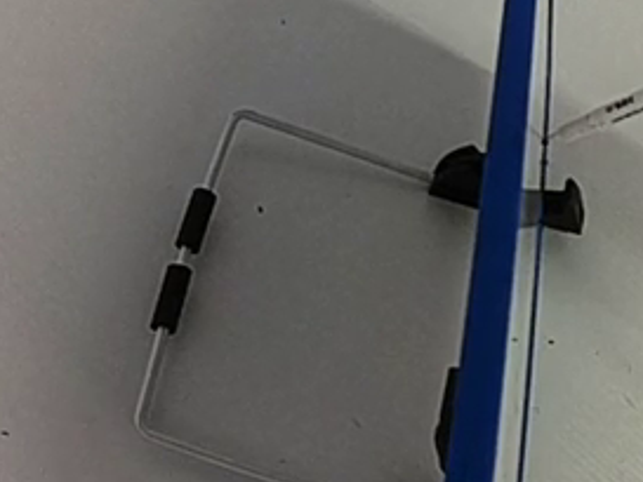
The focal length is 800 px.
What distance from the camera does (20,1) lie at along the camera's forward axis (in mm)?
385

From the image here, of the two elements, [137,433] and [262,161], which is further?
[262,161]

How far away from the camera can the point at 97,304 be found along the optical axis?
31.8 cm

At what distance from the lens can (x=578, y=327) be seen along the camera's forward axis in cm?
35.0

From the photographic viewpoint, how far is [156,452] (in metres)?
0.29

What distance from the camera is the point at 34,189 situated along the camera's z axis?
33.7cm

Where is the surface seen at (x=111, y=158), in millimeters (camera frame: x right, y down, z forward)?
(-94, -36, 351)

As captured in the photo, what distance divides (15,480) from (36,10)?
23.1 cm

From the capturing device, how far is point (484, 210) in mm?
110

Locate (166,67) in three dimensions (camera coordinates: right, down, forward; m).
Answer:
(-0.077, -0.084, 0.381)

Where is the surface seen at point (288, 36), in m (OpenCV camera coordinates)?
(-0.018, -0.105, 0.404)

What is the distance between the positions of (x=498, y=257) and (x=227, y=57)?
0.31m

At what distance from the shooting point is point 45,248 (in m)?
0.33

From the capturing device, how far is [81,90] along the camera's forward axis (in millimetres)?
366

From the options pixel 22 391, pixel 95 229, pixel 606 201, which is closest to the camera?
pixel 22 391

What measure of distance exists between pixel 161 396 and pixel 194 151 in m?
0.11

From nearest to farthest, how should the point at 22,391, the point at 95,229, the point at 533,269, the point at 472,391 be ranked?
1. the point at 472,391
2. the point at 22,391
3. the point at 95,229
4. the point at 533,269

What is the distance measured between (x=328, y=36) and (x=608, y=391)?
0.23m

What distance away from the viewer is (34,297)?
31.4 centimetres

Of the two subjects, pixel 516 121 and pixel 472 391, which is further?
pixel 516 121

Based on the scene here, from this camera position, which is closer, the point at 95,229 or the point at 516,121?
the point at 516,121

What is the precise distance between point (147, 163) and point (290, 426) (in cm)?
13.3

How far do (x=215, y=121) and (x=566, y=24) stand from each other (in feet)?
0.73
